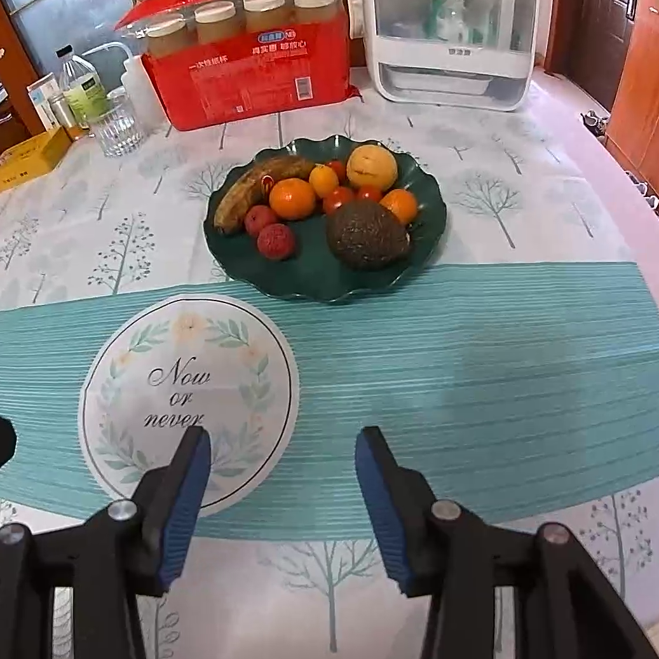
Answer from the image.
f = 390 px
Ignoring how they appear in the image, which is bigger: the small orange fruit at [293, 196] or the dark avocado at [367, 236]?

the dark avocado

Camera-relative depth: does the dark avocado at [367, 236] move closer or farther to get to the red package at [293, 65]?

farther

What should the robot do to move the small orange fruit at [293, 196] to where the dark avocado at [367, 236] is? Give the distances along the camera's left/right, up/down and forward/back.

right by 6 centimetres; down by 5 centimetres; back by 6 centimetres

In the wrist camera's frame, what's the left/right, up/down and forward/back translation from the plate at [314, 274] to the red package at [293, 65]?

left by 1 centimetre; up by 32 centimetres; forward by 10 centimetres

